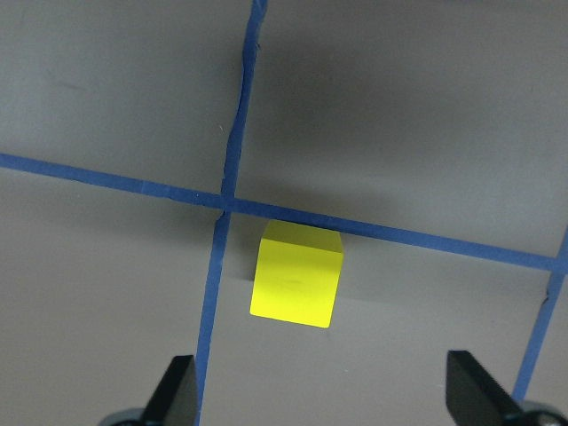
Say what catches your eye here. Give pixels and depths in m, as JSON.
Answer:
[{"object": "block", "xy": [296, 278], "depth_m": 0.238}]

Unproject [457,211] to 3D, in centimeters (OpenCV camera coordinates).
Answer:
(11.4, 0.0, 27.6)

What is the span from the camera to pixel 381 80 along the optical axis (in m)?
0.262

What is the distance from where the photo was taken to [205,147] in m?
0.277

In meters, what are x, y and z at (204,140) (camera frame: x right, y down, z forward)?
(-0.056, -0.048, 0.276)

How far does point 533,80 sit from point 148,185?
0.260 metres

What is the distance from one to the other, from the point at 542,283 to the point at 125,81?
12.34 inches

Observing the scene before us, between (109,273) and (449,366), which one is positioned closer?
(449,366)

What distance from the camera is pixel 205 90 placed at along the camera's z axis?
27.0cm

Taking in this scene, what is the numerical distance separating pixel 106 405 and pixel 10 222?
15.7 cm

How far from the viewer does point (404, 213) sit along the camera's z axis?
278 mm

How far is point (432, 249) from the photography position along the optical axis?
0.926 feet

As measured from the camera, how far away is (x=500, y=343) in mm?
292

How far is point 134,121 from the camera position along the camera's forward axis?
0.905 feet

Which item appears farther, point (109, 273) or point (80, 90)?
point (109, 273)

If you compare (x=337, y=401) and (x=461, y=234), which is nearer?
(x=461, y=234)

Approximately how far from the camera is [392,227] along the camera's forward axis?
281 mm

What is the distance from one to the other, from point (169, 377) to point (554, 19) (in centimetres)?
28.7
